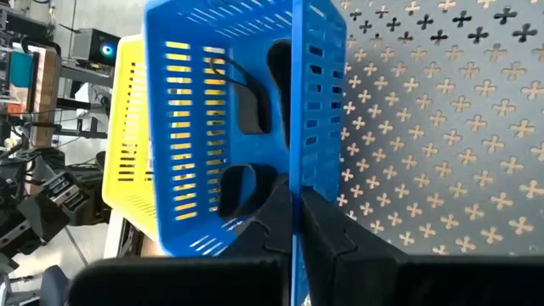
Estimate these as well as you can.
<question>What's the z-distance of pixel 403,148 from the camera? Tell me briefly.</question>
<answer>Relative to the camera, pixel 403,148 sits at a depth of 185mm.</answer>
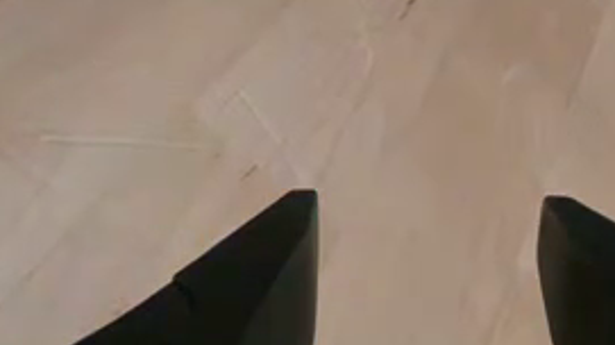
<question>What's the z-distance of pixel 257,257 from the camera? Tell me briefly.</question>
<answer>Relative to the camera, pixel 257,257 sits at a depth of 84mm.</answer>
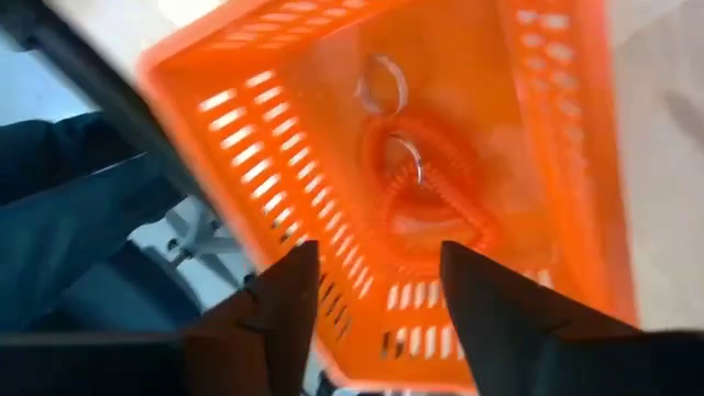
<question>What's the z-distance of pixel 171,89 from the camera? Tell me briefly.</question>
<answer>Relative to the camera, pixel 171,89 sits at a depth of 108mm.</answer>
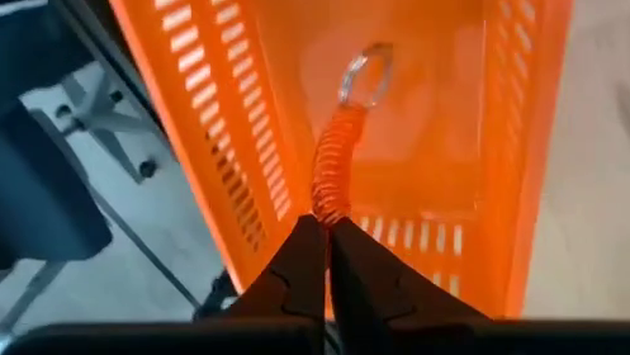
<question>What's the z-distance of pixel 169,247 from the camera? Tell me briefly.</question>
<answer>Relative to the camera, pixel 169,247 sits at a depth of 1607mm.</answer>
